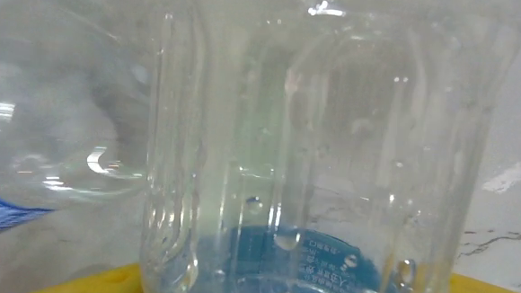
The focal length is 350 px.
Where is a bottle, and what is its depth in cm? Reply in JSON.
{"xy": [334, 59], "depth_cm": 12.0}
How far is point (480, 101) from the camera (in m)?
0.114
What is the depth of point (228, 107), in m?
0.129
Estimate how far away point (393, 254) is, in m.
0.122
